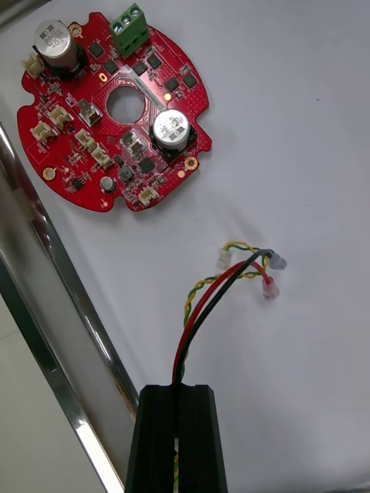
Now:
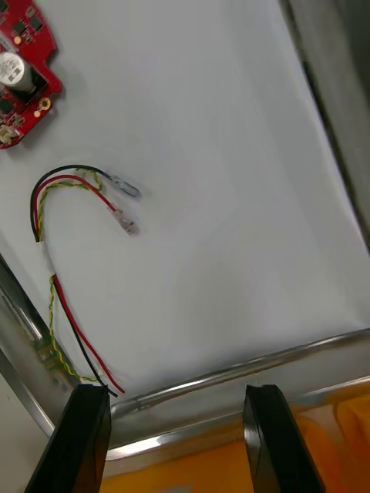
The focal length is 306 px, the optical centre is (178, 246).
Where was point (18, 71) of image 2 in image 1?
[181, 129]
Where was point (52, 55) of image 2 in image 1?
[202, 113]
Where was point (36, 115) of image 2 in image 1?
[180, 175]
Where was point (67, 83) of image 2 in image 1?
[215, 141]
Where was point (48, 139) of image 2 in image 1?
[184, 201]
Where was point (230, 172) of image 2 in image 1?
out of view
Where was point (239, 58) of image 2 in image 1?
out of view
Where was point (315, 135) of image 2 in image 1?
out of view
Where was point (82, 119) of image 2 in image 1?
[228, 180]
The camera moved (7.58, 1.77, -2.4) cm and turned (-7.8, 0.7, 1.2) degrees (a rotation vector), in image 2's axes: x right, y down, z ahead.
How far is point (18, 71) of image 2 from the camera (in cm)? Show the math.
In image 1: (181, 129)
Lens distortion: small
With the camera's turn undone = (181, 129) rotated by (7.8, -0.7, -1.2) degrees = (174, 78)
Shift in x = 174 - 18 = 156 px
Pixels from centre = 174 - 178 = -4 px
Depth = (focal length × move right - pixels from centre × move ahead) / shift = (306 × 7.58 - (-4) × (-2.4)) / 156 = (2319.48 - 9.6) / 156 = 2309.88 / 156 = 14.8 cm
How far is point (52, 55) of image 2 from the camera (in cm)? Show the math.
In image 1: (202, 113)
Lens distortion: small
With the camera's turn undone = (202, 113) rotated by (7.8, -0.7, -1.2) degrees = (196, 60)
Shift in x = 196 - 52 = 144 px
Pixels from centre = 196 - 178 = 18 px
Depth = (focal length × move right - pixels from centre × move ahead) / shift = (306 × 7.58 - 18 × (-2.4)) / 144 = (2319.48 - (-43.2)) / 144 = 2362.68 / 144 = 16.4 cm
